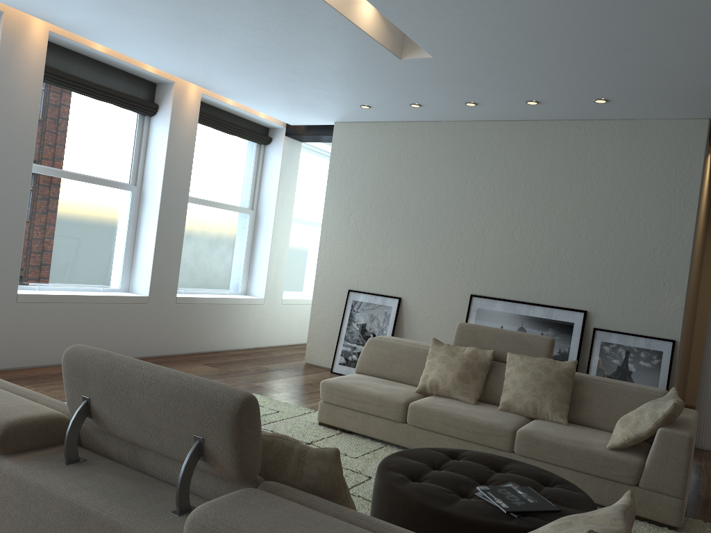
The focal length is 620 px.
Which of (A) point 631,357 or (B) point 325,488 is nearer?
(B) point 325,488

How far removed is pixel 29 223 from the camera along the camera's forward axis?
19.0 feet

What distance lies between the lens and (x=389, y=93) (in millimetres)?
5996

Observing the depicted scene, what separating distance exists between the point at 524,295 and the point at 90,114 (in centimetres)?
477

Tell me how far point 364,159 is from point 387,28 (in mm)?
2639

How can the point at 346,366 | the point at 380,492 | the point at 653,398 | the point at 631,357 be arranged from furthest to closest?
1. the point at 346,366
2. the point at 631,357
3. the point at 653,398
4. the point at 380,492

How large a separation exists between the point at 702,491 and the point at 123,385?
4.29 metres

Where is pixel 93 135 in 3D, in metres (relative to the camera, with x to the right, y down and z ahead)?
(-2.67, -1.34, 6.28)

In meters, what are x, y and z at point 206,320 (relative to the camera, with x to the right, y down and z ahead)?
(-1.80, 0.66, 7.44)

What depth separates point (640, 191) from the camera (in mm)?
5758

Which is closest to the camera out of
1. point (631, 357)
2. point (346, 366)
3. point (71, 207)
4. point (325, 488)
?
point (325, 488)

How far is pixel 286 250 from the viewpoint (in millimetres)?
8623

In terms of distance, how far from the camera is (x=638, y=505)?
3638 mm

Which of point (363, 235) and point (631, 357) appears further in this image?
point (363, 235)

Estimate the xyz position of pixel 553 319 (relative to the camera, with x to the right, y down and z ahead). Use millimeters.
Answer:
(1945, 523, 6061)

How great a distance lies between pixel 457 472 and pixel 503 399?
60.0 inches

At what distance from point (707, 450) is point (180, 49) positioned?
6.04 meters

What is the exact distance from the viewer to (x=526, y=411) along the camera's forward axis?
437cm

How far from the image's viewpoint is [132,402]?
1.85 m

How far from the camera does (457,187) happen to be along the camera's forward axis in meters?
6.70

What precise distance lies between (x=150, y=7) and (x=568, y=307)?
14.8ft

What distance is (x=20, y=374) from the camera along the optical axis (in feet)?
17.5

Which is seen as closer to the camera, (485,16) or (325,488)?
(325,488)
